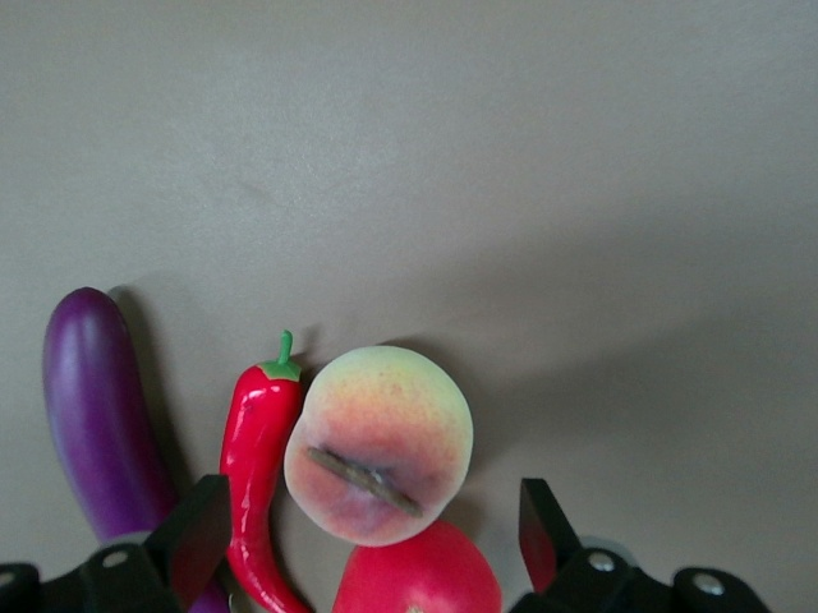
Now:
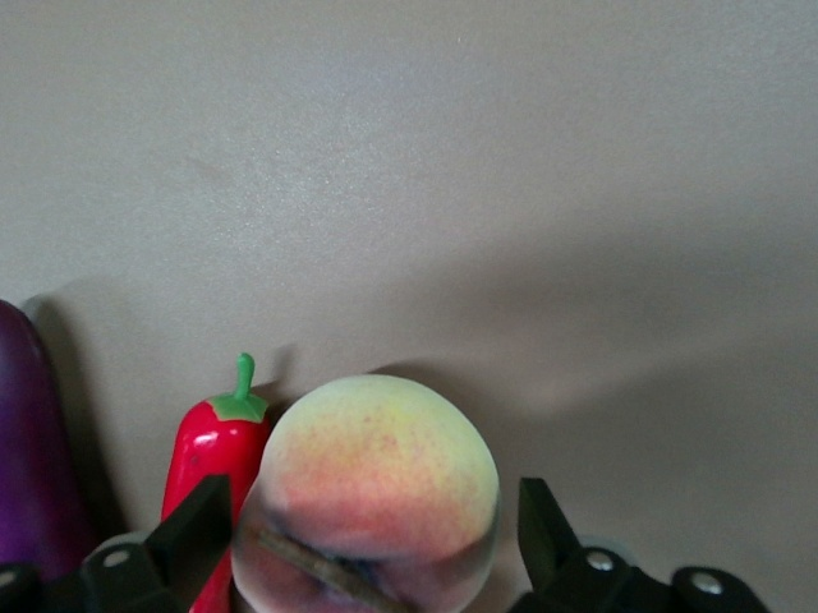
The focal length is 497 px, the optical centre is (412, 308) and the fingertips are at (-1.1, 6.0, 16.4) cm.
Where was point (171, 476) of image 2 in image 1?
[230, 422]
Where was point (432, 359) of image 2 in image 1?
[426, 335]
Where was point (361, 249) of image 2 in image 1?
[371, 253]
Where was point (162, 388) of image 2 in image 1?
[216, 358]
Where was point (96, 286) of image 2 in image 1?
[164, 279]
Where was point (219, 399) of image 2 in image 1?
[265, 364]
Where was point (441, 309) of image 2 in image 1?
[436, 298]
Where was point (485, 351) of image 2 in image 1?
[474, 330]
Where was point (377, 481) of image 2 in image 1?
[389, 413]
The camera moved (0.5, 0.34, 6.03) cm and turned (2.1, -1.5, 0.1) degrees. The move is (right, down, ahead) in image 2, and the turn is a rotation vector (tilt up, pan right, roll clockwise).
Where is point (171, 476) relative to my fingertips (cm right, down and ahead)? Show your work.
Match in image 1: (230, 422)
Lens distortion: small
Without the rotation = (230, 422) rotated by (-2.1, 1.5, -0.1) degrees = (243, 441)
Disparity in x = 243 - 171 = 72 px
Pixels from centre = 243 - 412 = -169 px
Depth = (focal length · move right - pixels from centre · move ahead) / disparity = (497 · 0.5 - (-169) · 6.03) / 72 = (248.5 - (-1019.07)) / 72 = 1267.57 / 72 = 17.6 cm
Right of the camera = (x - centre x) · depth / focal length = (171 - 412) · 17.6 / 497 = -8.5 cm
Down from the camera = (y - centre y) · depth / focal length = (476 - 308) · 17.6 / 497 = 5.9 cm
From the fingertips = (right, down, depth) - fingertips = (-8.5, 5.9, 17.6) - (-1.1, 6.0, 16.4) = (-7.4, -0.1, 1.2) cm
Is that point where the fingertips would close? no
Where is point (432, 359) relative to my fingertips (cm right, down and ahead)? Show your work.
Match in image 1: (426, 335)
Lens distortion: small
Without the rotation = (426, 335) rotated by (-2.1, 1.5, -0.1) degrees = (439, 353)
Disparity in x = 439 - 432 = 7 px, too small to triangulate
Depth by eye ≈ 18.3 cm
Right of the camera = (x - centre x) · depth / focal length = (432 - 412) · 18.3 / 497 = 0.7 cm
Down from the camera = (y - centre y) · depth / focal length = (359 - 308) · 18.3 / 497 = 1.9 cm
From the fingertips = (right, down, depth) - fingertips = (0.7, 1.9, 18.3) - (-1.1, 6.0, 16.4) = (1.8, -4.1, 1.9) cm
Is that point where the fingertips would close? no
